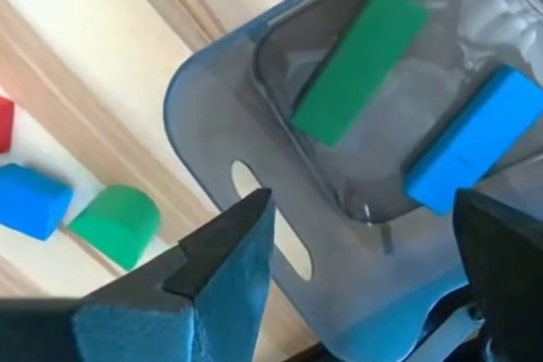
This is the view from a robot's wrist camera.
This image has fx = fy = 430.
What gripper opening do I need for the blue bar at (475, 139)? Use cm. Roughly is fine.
Roughly 3cm
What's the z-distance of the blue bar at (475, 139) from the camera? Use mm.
Roughly 198mm
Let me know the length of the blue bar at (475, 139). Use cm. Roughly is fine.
Roughly 7cm
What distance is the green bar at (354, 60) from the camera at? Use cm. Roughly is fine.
Roughly 18cm
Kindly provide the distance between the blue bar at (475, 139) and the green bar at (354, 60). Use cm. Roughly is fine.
Roughly 7cm
